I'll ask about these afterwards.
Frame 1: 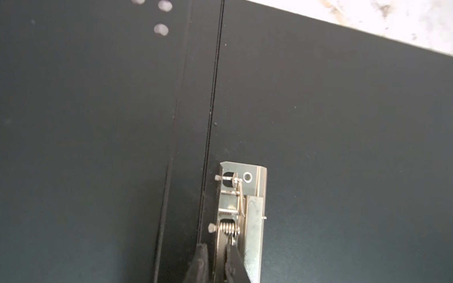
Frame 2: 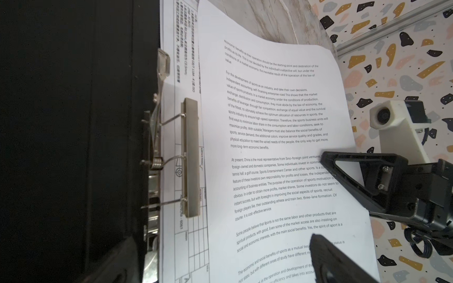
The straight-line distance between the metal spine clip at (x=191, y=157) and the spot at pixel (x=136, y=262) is 5.9 cm.
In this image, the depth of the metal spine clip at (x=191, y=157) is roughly 10.6 cm.
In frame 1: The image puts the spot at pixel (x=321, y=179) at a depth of 12.3 cm.
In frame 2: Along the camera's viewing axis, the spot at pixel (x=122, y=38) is 10.9 cm out.
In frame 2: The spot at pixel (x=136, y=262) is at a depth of 8.9 cm.
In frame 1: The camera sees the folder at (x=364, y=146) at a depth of 13.5 cm.
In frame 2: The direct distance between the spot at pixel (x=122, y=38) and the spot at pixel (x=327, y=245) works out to 15.6 cm.
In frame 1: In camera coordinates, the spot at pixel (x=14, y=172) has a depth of 8.3 cm.
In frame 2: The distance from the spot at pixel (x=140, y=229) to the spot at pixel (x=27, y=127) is 7.0 cm.
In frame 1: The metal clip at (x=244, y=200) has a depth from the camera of 10.7 cm.
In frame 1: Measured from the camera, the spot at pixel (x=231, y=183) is 10.6 cm away.
